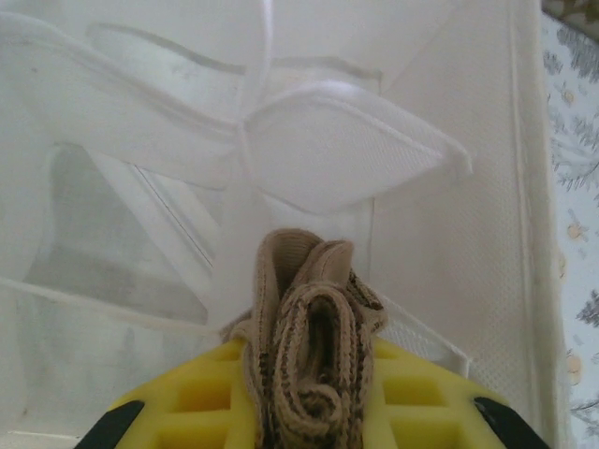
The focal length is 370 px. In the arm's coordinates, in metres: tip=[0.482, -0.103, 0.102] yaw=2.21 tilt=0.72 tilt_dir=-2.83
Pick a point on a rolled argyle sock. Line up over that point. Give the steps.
Rolled argyle sock: at (309, 337)
Going straight down, the gripper lands at: (309, 358)
Gap right in the image ≈ -0.004 m
Gap up in the image ≈ 0.007 m
Image right, in the arm's axes = (cos(yaw), sin(yaw)) = (cos(2.21), sin(2.21)) = (-0.597, 0.803)
Image up, in the arm's axes = (-sin(yaw), cos(yaw)) = (-0.803, -0.597)
Move = gap right * image right + gap up * image up = -0.004 * (-0.597, 0.803) + 0.007 * (-0.803, -0.597) = (-0.003, -0.007) m
Goal = tip + move = (0.482, -0.103) + (-0.003, -0.007) = (0.479, -0.110) m
Length of the move = sqrt((-0.003)^2 + (-0.007)^2) = 0.008 m
Already lined up (within 0.02 m)? 0.008 < 0.02, so yes
